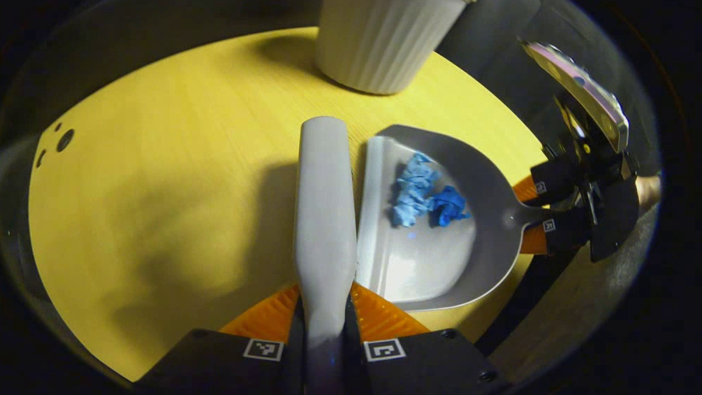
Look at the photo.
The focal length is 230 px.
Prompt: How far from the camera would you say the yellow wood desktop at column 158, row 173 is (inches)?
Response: 6.5 in

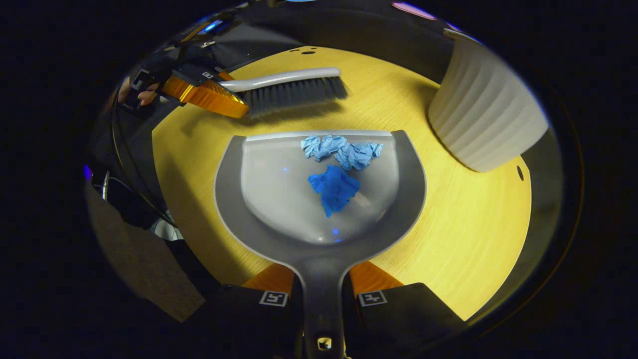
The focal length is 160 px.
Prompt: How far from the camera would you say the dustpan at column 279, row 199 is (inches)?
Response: 6.6 in

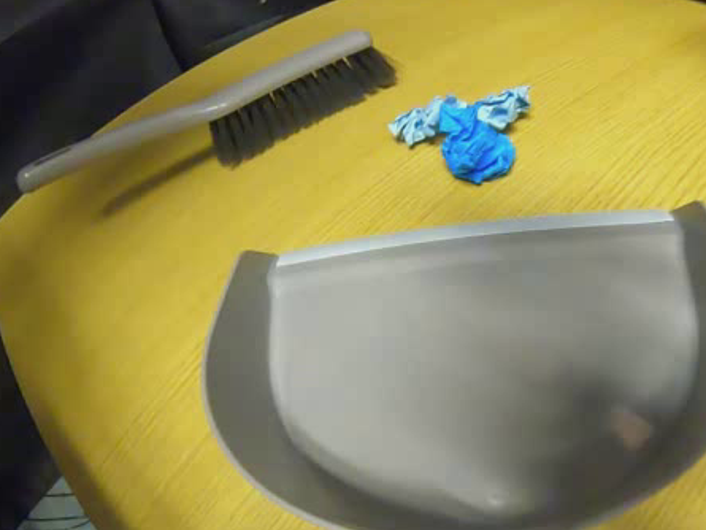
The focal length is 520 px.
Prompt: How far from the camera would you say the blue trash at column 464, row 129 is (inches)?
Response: 12.0 in

